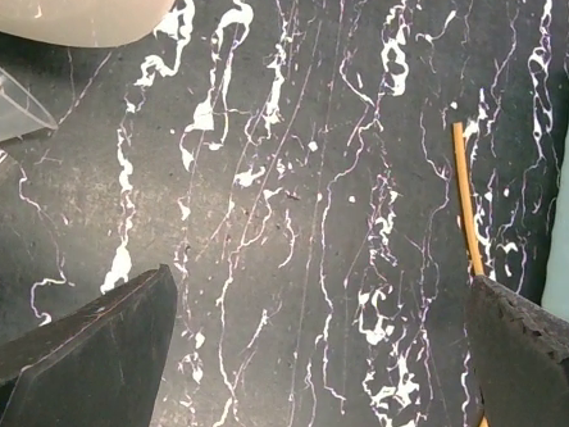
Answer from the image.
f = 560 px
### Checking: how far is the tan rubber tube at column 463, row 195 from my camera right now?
Roughly 444 mm.

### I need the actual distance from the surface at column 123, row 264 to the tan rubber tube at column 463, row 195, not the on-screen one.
Roughly 268 mm.

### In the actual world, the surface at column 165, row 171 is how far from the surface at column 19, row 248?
Roughly 94 mm.

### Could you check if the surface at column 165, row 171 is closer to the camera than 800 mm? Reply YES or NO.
YES.

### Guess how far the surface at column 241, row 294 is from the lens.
Roughly 372 mm.

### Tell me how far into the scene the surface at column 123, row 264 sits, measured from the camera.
Roughly 343 mm.

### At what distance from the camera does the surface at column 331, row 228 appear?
Roughly 400 mm.

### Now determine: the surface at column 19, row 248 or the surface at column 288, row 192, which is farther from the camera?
The surface at column 288, row 192.

